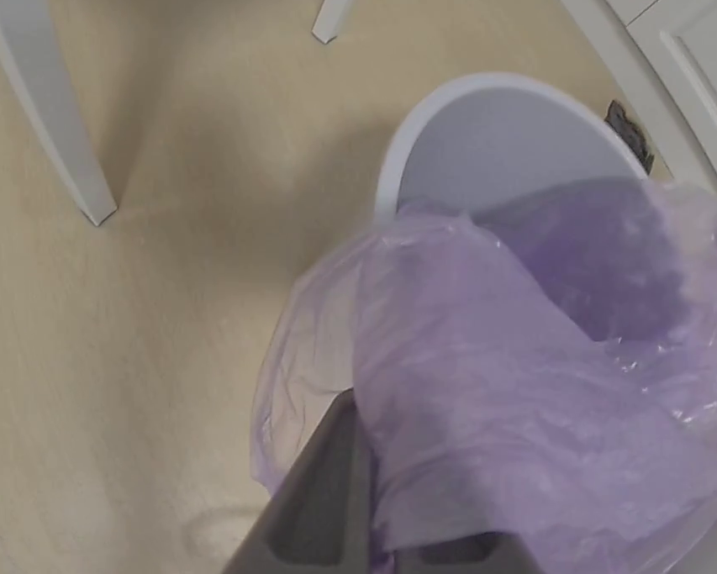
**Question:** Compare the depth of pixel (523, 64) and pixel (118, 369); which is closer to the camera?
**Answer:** pixel (118, 369)

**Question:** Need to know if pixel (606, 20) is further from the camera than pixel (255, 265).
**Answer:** yes

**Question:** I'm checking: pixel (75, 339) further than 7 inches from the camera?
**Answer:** yes

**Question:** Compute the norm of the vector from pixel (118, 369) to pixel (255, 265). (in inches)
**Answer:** 5.9 inches

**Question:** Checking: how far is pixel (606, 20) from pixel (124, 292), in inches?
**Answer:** 35.2 inches

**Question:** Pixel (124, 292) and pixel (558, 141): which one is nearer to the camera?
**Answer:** pixel (558, 141)

